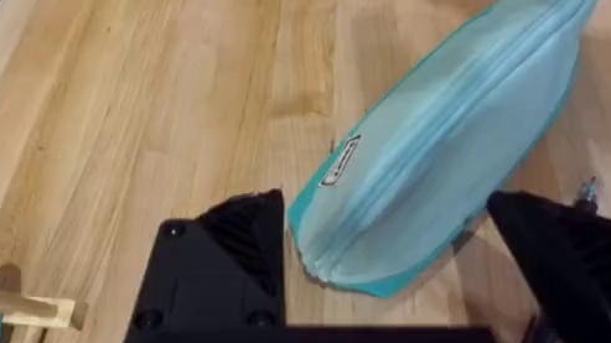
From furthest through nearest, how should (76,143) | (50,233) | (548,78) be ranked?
(76,143), (50,233), (548,78)

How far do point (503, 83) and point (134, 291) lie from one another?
0.767 ft

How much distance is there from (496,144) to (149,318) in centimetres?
19.7

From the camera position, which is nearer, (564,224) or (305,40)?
(564,224)

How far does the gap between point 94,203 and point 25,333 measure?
0.087m

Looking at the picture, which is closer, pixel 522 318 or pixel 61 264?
pixel 522 318

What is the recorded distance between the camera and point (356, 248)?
0.207 metres

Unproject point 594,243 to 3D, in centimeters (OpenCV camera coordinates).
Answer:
(8.3, 2.1, 13.4)

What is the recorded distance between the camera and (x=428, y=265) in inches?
10.32

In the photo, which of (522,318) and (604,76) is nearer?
(522,318)

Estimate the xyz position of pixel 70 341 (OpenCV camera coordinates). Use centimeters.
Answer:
(-13.9, 10.0, 26.0)

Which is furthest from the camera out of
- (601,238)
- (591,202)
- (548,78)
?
(591,202)

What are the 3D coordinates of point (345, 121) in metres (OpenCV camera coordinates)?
(0.027, -0.034, 0.311)

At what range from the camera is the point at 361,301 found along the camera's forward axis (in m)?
0.257

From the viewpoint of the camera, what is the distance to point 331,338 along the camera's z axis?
92 millimetres

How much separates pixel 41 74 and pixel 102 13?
0.075m

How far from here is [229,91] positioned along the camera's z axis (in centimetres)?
33.3

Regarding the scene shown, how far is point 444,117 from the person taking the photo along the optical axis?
0.665 feet

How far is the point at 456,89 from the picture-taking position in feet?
0.673

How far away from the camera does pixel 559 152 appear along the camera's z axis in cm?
28.7

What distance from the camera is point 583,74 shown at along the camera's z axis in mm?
312

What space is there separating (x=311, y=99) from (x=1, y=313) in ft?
0.768

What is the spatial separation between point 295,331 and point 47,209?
0.270 meters
